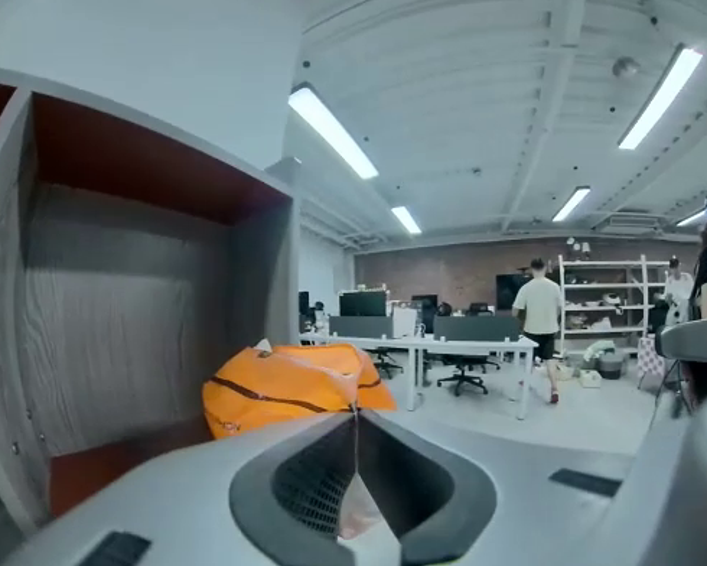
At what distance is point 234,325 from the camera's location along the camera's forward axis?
0.282 metres

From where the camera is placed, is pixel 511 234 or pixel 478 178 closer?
pixel 478 178

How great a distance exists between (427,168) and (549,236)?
11.649 feet

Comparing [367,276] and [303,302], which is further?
[367,276]

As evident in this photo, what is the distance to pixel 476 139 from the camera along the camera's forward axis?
214.1 centimetres

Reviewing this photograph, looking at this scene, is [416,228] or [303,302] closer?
[303,302]

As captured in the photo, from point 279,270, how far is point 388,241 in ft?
18.219

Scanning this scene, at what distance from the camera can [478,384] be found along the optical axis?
2.571 meters

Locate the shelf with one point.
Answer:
[111, 311]

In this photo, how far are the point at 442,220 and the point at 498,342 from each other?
3459 mm

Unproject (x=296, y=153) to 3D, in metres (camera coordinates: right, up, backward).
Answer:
(-0.713, 1.636, -2.519)

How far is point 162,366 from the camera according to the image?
7.89 inches

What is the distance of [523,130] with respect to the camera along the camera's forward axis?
71.90 inches

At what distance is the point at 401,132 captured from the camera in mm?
2191

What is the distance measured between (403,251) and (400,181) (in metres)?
2.423

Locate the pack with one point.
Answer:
[293, 384]

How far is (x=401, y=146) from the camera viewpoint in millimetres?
2438

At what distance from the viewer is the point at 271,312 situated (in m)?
0.252

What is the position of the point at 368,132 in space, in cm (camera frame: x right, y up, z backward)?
(16.5, 170.9, -222.0)
